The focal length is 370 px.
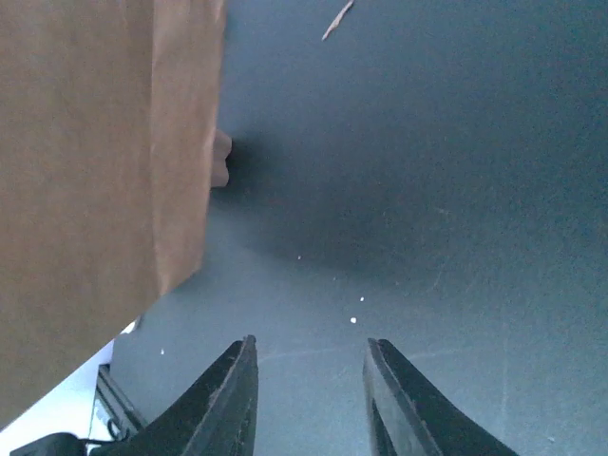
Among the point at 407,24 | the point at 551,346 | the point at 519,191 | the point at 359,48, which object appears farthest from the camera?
the point at 359,48

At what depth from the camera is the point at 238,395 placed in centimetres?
8.0

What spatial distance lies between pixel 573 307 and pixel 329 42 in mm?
281

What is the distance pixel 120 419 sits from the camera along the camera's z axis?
0.604 metres

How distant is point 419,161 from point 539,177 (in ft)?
0.243

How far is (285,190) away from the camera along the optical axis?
1.168ft

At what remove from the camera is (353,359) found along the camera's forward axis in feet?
0.874

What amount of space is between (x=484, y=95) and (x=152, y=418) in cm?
57.2

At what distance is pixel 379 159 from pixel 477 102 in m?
0.075

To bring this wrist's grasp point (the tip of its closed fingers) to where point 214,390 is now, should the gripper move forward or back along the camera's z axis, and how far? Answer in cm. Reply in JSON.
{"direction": "back", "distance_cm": 2.7}

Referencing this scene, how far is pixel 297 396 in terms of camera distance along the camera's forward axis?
306 millimetres

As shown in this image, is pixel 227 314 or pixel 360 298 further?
pixel 227 314

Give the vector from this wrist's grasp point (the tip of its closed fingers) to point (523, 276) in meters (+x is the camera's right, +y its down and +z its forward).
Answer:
(0.112, -0.009, 0.094)

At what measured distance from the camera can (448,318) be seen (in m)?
0.217

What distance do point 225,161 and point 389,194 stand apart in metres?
0.244

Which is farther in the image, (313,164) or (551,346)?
(313,164)

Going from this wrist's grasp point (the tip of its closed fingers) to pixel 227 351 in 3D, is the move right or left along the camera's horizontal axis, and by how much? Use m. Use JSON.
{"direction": "left", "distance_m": 0.020}

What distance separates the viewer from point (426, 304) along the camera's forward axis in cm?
22.9

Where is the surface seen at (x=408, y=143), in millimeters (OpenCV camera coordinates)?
(74, -58, 254)

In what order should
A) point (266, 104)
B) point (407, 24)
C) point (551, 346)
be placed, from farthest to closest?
point (266, 104), point (407, 24), point (551, 346)

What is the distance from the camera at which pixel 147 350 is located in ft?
1.908

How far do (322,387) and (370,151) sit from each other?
18.4 centimetres

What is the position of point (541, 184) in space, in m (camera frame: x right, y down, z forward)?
(0.124, -0.023, 0.189)

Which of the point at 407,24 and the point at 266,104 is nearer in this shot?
the point at 407,24

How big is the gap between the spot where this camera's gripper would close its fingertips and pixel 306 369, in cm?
22.2

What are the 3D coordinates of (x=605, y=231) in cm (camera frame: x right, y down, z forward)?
(13.8, 0.1, 16.6)

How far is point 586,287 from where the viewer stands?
0.554 feet
